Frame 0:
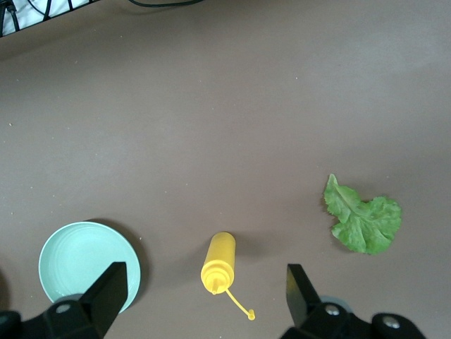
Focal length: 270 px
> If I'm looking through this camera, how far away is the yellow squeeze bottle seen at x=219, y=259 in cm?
39.3 cm
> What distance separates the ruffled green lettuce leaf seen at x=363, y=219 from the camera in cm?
49.5 cm
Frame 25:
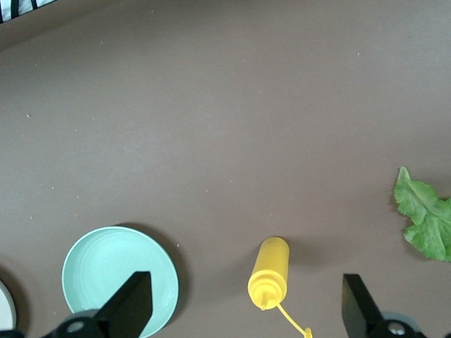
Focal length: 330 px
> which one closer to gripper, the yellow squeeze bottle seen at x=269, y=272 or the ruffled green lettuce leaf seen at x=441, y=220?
The yellow squeeze bottle
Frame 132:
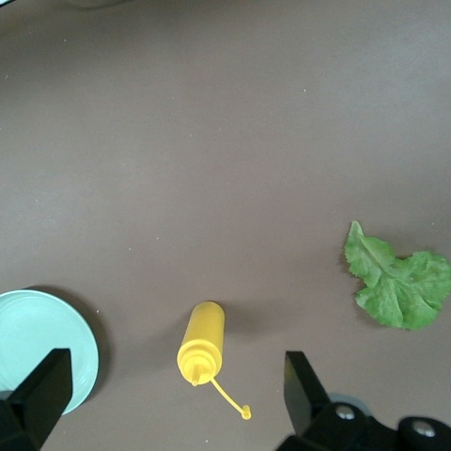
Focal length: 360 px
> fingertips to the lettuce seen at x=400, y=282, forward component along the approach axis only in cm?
31.4 cm
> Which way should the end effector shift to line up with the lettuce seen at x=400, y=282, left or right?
Right
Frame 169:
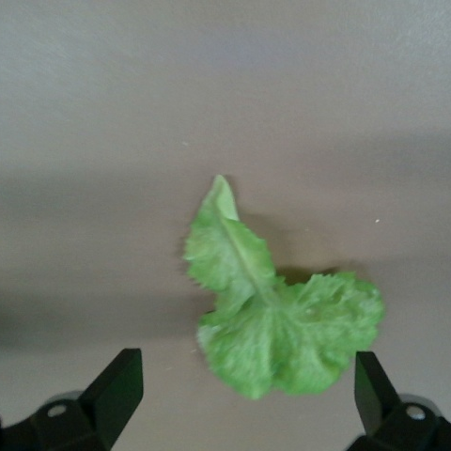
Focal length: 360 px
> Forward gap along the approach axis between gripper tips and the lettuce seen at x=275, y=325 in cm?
8.2 cm
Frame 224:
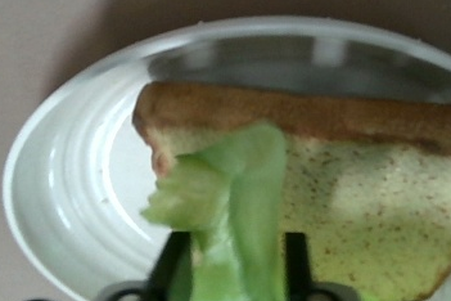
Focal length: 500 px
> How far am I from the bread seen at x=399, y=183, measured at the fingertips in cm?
5.8 cm
